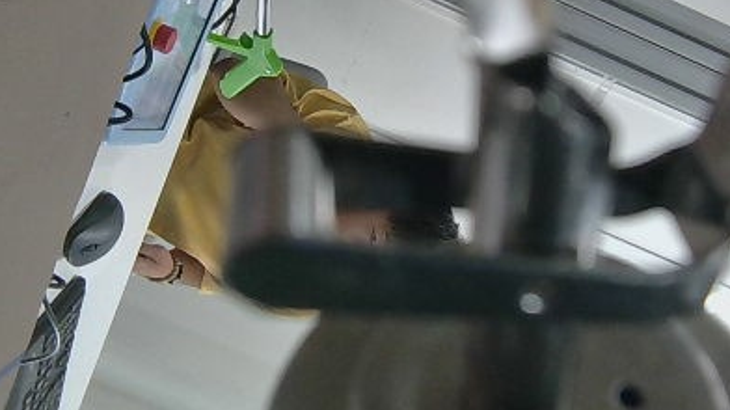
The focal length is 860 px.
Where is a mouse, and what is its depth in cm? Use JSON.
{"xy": [94, 233], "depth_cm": 101.2}
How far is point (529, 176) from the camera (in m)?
0.152
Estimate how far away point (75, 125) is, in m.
0.561
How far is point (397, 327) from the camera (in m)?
0.183
